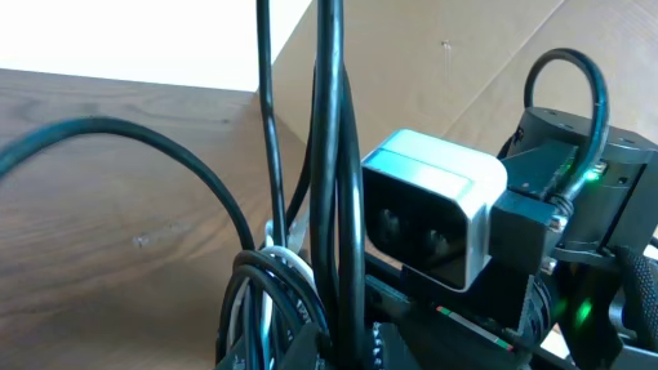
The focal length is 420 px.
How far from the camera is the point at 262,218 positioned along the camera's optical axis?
0.669 metres

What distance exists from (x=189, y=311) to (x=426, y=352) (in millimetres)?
376

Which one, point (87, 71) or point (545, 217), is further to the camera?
point (87, 71)

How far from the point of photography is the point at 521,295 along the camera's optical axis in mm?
142

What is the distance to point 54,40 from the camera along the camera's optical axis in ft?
1.913

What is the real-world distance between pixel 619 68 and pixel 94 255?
82.8 centimetres

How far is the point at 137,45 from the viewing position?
685 mm

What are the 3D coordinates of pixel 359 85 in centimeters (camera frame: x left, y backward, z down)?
(-6.7, -91.4, -21.5)

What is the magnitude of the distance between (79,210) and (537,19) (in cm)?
77.2

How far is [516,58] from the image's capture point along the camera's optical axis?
0.764 metres

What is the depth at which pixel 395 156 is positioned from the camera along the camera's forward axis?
0.128m

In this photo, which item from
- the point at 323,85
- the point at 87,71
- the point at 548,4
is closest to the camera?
the point at 323,85

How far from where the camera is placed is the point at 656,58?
2.189 ft

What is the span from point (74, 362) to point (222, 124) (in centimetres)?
53.5

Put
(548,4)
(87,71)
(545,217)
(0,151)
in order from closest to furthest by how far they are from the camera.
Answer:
1. (545,217)
2. (0,151)
3. (87,71)
4. (548,4)

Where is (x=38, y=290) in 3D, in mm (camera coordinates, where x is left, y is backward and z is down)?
(257, -379, 94)

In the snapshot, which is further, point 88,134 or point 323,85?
point 88,134

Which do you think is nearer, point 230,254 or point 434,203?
point 434,203

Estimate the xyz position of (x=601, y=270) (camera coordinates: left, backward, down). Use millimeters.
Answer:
(-131, -192, 41)

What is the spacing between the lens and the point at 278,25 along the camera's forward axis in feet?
3.018

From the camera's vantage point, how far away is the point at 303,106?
98.4cm

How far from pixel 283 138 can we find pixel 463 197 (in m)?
0.848

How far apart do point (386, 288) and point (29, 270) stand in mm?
369
